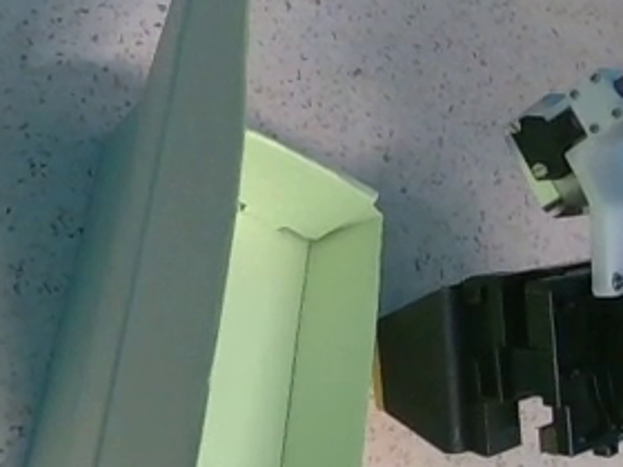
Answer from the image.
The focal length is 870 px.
- i need the depth for the surface at column 377, row 392
A. 1.4 in
B. 2.9 in
C. 6.4 in
D. 13.8 in
- D. 13.8 in
- How far off is the surface at column 159, row 419 from whoever took this picture?
A. 2.8 in
B. 5.2 in
C. 0.9 in
D. 1.6 in
- B. 5.2 in
- What depth would a depth sensor at the camera report for the surface at column 515, row 67?
A. 13.5 in
B. 6.0 in
C. 20.2 in
D. 9.0 in
- C. 20.2 in
